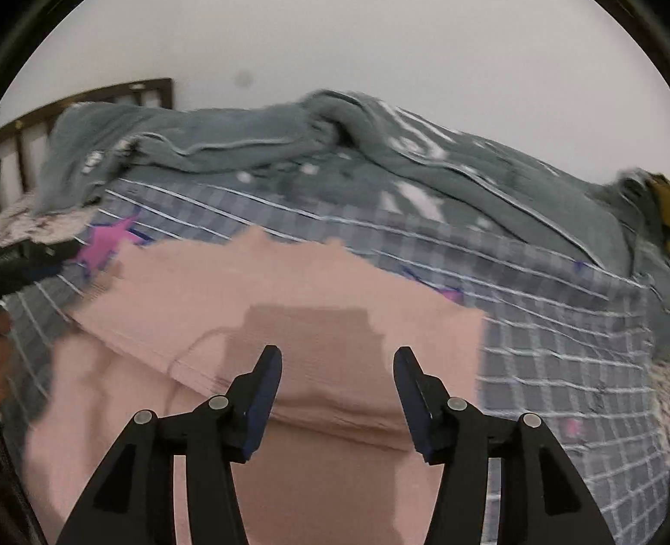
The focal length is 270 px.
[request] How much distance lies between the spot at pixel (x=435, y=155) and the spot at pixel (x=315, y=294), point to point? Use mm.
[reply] 311mm.
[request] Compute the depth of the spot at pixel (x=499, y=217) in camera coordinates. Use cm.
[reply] 32.1cm.
